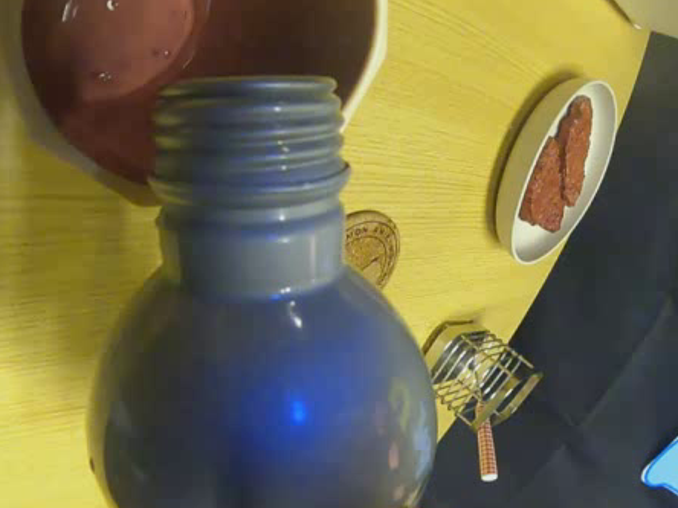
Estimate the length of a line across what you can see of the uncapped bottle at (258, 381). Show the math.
Physical size ≈ 5.7 cm
Opposite edges: (96, 381), (429, 381)
Size in pixels = 429 - 96 = 333 px
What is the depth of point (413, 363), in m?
0.085
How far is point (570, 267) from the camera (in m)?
0.682
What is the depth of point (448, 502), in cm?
92.5
